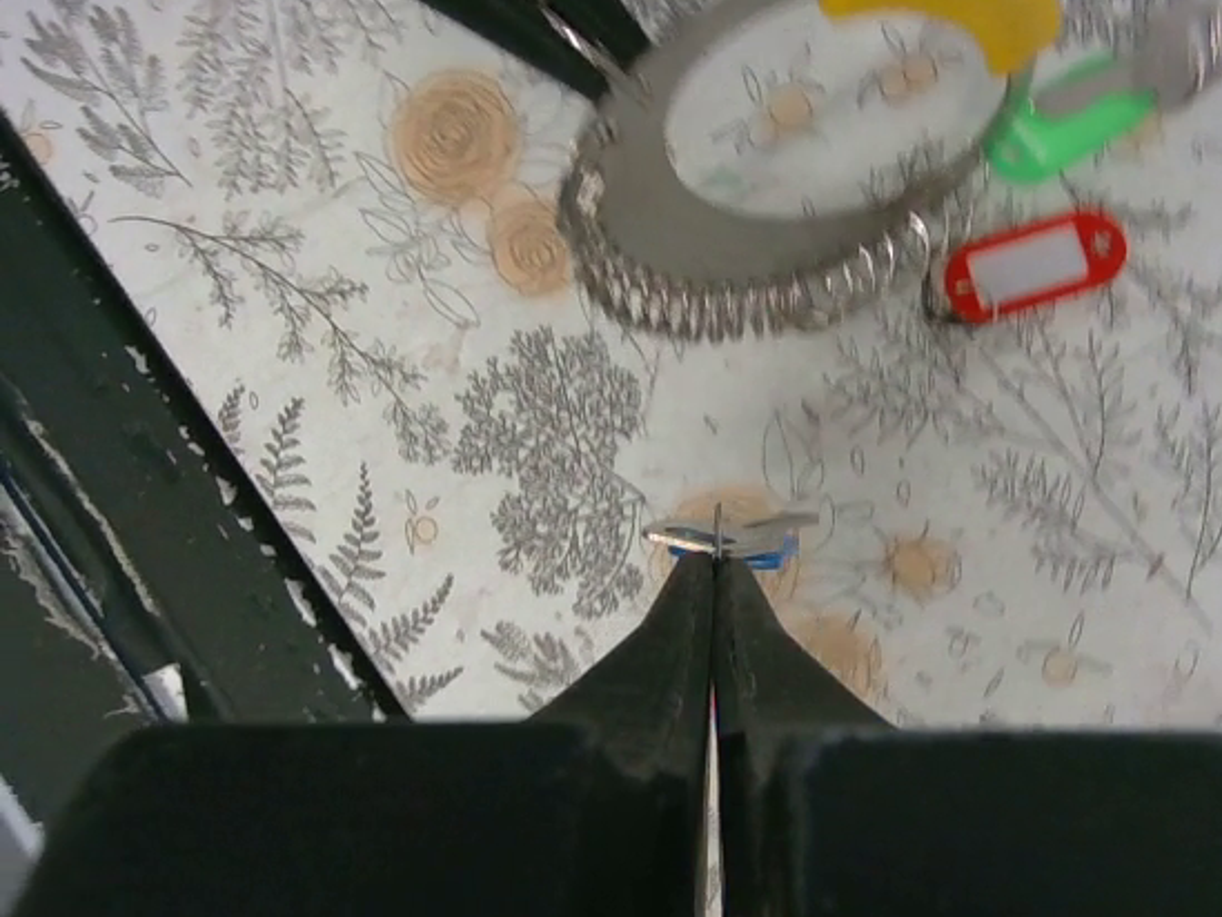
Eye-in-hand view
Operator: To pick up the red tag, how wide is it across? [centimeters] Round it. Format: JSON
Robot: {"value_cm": 2}
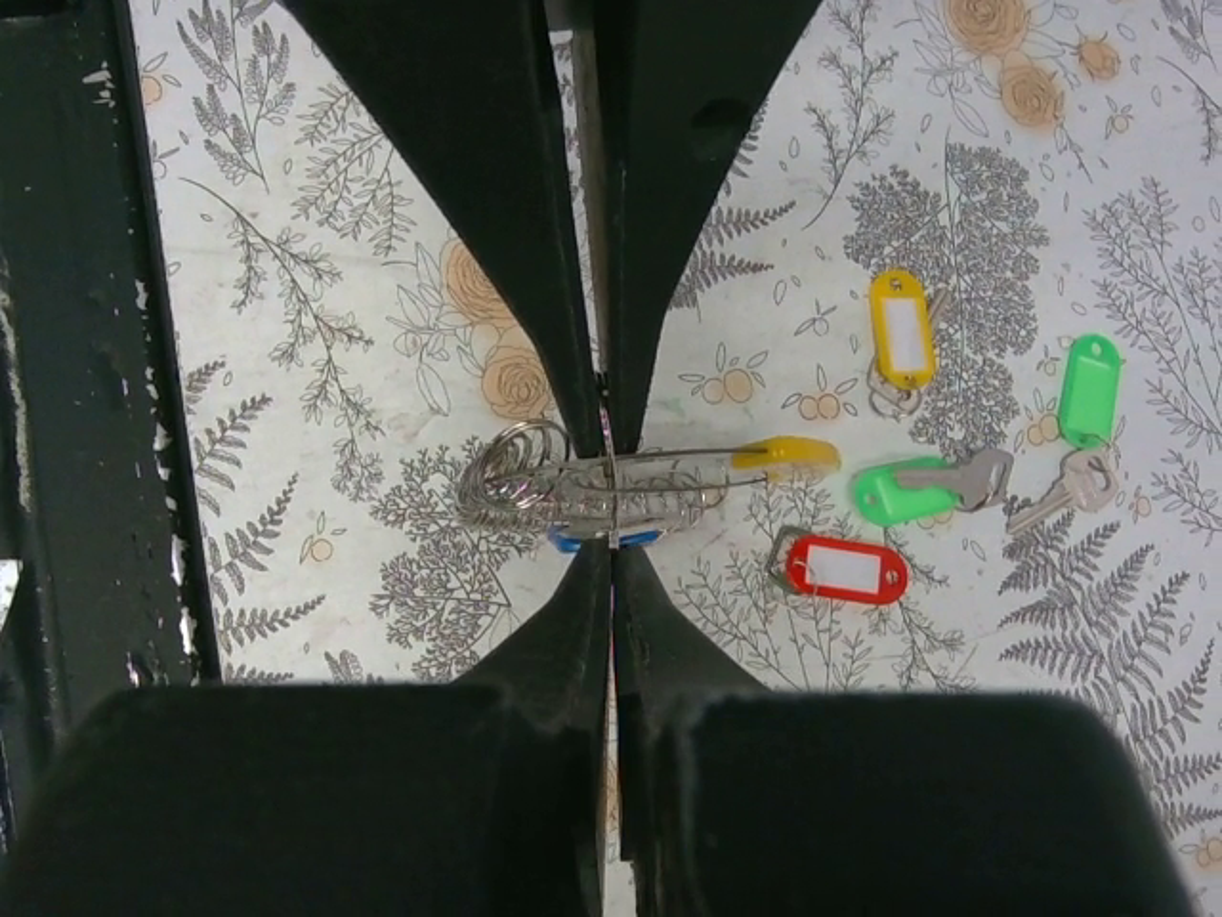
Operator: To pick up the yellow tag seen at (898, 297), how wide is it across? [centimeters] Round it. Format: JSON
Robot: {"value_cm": 2}
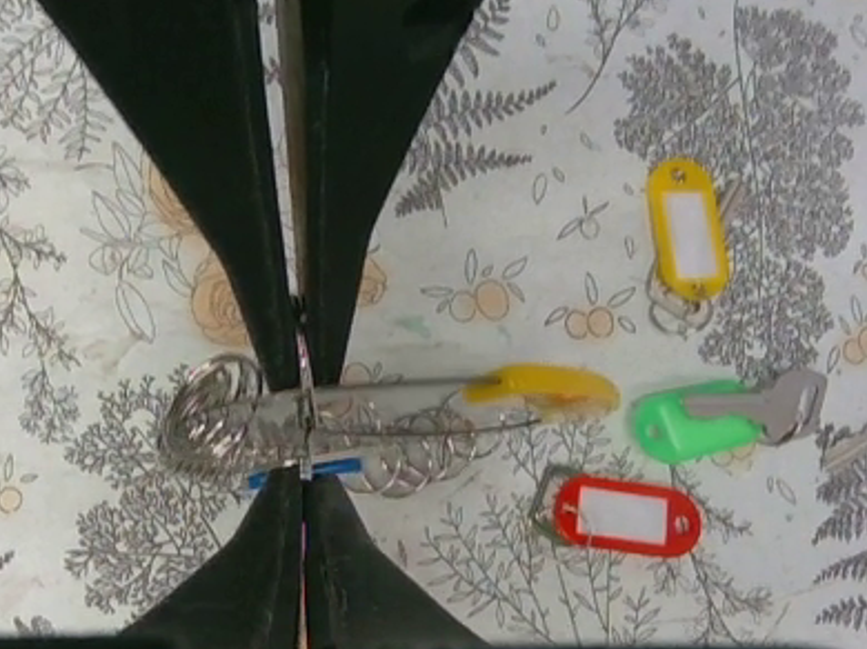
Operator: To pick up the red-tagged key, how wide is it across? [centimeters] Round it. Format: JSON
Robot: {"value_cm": 2}
